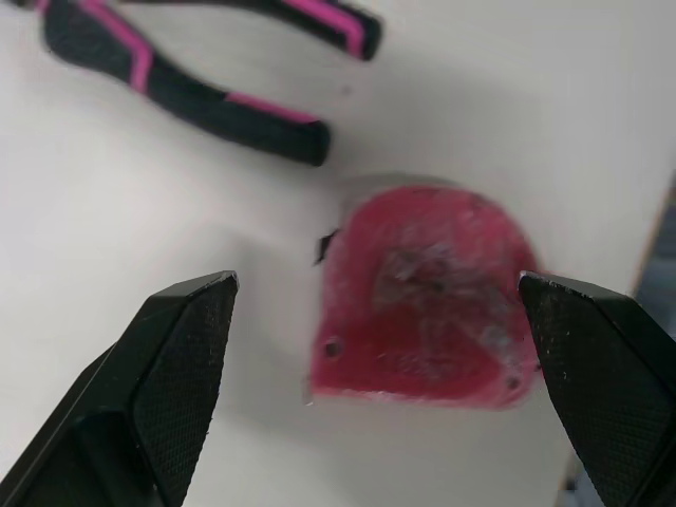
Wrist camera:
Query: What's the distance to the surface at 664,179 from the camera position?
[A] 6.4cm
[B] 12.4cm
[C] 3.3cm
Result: B
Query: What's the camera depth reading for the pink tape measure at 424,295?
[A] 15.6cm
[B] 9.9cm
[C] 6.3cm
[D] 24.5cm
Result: B
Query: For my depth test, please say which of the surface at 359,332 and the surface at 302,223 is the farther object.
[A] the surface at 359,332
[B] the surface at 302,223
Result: B
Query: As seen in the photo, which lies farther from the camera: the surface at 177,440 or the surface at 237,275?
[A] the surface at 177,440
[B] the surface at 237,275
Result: B
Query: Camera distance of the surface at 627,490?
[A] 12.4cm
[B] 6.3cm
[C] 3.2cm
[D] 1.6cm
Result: B
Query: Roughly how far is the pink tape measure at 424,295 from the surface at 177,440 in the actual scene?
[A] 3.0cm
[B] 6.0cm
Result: B
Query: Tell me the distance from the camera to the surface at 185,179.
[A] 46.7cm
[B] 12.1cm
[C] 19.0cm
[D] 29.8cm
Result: B
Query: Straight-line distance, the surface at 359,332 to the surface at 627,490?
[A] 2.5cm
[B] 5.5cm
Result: B
